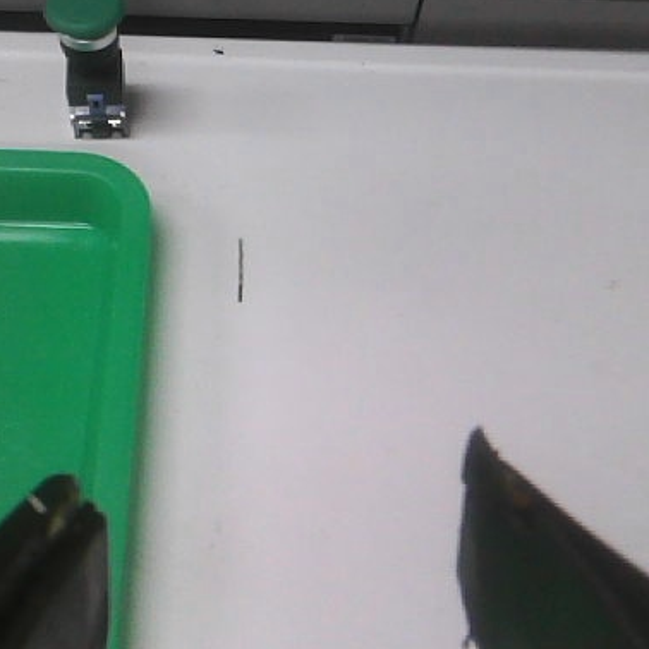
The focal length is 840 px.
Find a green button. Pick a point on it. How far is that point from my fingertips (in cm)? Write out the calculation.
Where the fingertips would meet: at (282, 531), depth ≈ 11.7 cm
Green button: at (84, 9), depth ≈ 40.4 cm
Forward = object depth − fingertip depth = 40.4 − 11.7 = 28.7 cm
Right of the fingertips ≈ -8.7 cm
Down from the fingertips ≈ -17.0 cm
Distance = √(forward² + right² + down²) = √(28.7² + (-8.7)² + (-17.0)²) = 34.5 cm
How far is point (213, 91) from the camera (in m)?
0.484
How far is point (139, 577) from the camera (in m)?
0.334
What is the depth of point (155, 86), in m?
0.484
